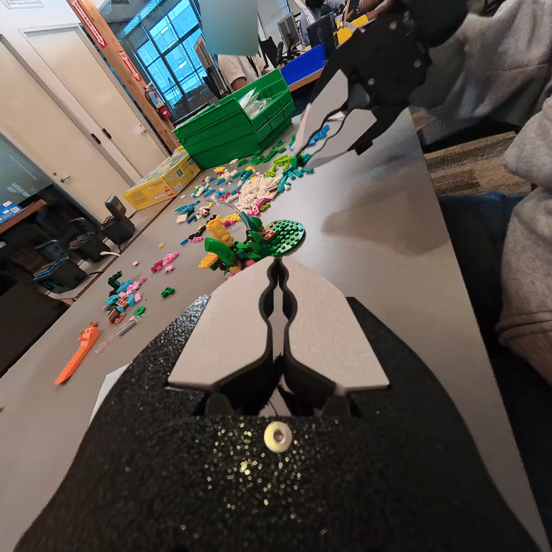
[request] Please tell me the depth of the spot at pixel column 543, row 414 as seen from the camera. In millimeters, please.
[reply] 177 millimeters.
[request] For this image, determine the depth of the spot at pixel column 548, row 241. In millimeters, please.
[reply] 181 millimeters.
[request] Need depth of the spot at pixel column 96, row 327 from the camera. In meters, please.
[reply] 0.31 meters.
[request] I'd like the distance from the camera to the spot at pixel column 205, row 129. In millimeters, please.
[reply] 620 millimeters.
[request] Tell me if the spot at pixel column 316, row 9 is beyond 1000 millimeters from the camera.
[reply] Yes.
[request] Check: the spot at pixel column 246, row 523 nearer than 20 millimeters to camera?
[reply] No.
